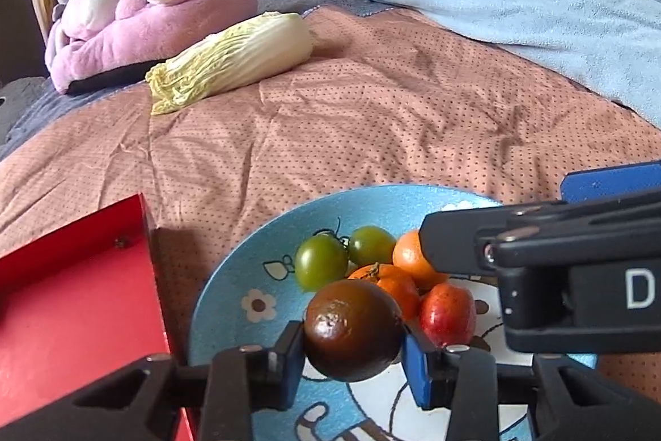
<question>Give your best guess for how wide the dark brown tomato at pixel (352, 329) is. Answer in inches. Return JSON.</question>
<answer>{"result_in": 1.4}</answer>
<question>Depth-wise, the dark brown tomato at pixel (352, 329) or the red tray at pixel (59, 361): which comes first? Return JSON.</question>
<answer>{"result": "dark brown tomato"}</answer>
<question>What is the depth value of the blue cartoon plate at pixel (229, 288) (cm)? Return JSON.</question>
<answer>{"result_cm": 23.4}</answer>
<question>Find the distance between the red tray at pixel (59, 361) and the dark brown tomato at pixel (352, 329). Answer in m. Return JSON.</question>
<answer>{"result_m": 0.211}</answer>
